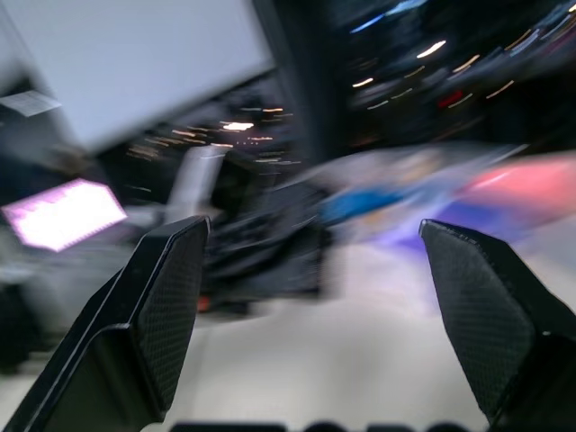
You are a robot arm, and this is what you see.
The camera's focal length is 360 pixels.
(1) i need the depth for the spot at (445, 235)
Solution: About 9.0 cm.
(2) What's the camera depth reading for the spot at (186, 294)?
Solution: About 8.1 cm.
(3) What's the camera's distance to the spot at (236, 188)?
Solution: About 22.1 cm.
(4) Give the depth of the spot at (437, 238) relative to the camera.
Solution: About 9.4 cm.
